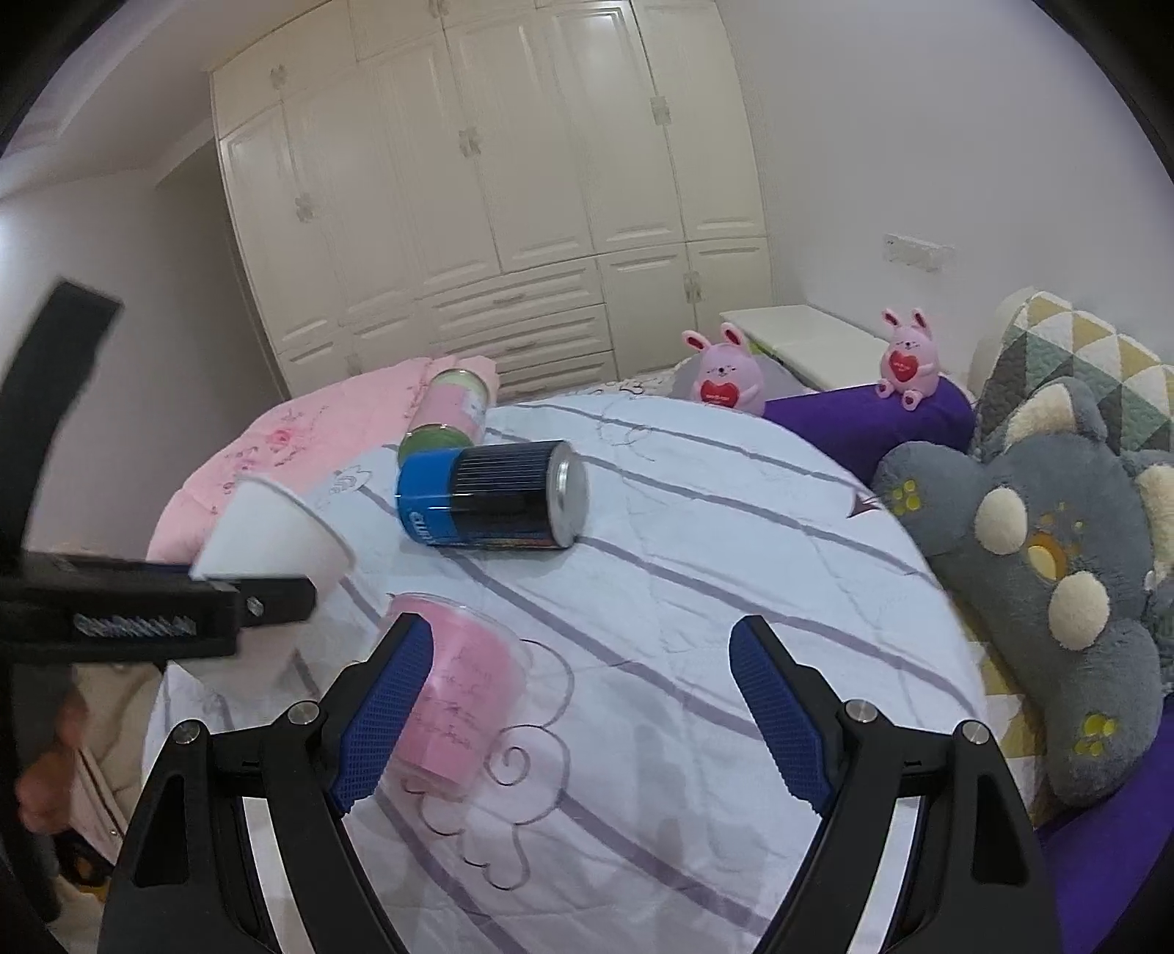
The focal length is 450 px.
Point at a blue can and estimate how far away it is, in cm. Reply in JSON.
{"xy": [495, 494], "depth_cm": 25.0}
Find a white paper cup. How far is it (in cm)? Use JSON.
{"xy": [266, 531], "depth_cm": 14.3}
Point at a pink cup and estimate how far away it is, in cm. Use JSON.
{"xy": [475, 684], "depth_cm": 15.6}
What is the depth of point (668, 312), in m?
1.846
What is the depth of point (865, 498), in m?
0.250
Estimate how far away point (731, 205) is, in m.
1.568
